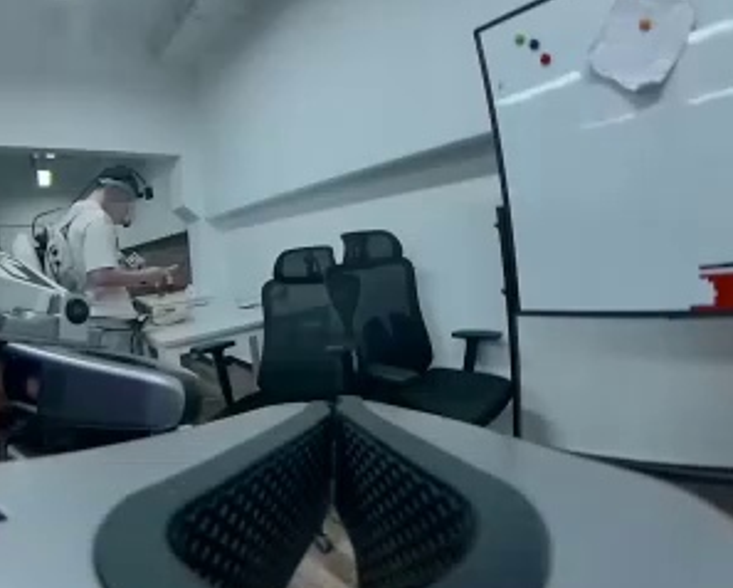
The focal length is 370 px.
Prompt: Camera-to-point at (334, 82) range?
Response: 1.97 meters

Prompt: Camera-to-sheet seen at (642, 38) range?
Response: 0.67 meters

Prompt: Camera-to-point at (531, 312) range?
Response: 1.08 meters

